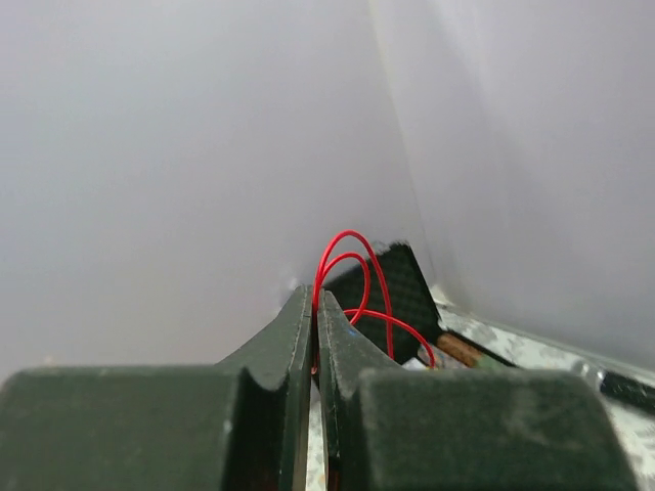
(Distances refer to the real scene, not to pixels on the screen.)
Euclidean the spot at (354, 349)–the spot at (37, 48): 23.4 inches.
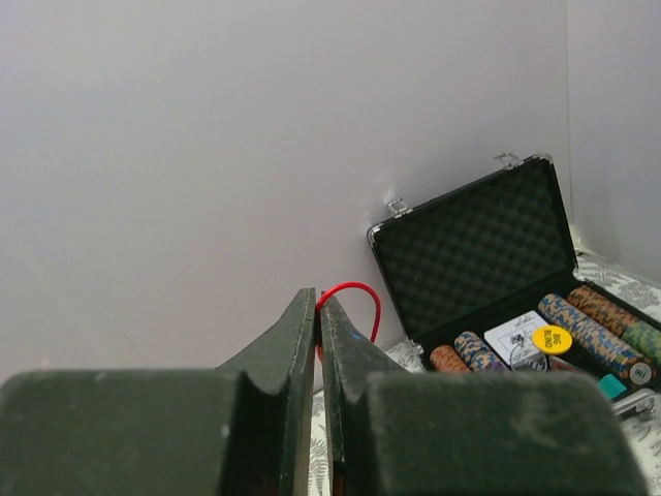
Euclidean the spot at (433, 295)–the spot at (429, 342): 2.9 inches.
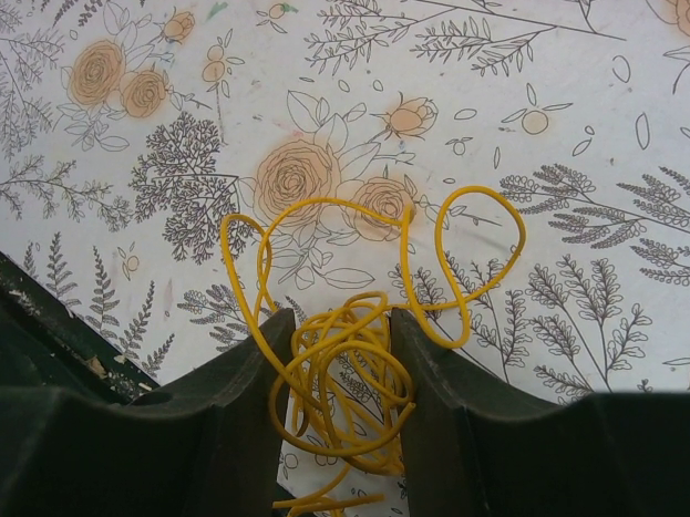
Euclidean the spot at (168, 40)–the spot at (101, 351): 6.6 inches.
